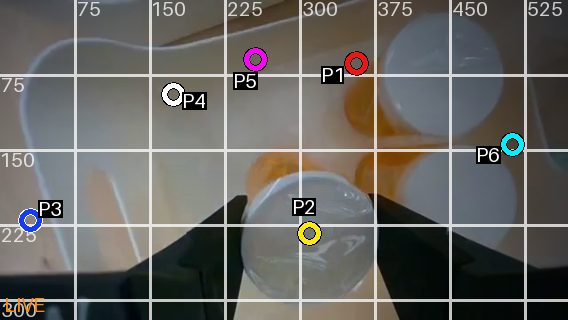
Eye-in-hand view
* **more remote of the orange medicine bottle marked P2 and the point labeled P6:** the point labeled P6
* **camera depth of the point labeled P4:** 16.7 centimeters
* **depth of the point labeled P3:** 16.9 centimeters
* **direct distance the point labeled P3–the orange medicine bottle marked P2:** 17.7 centimeters
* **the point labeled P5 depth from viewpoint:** 16.8 centimeters
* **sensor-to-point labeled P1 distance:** 17.1 centimeters
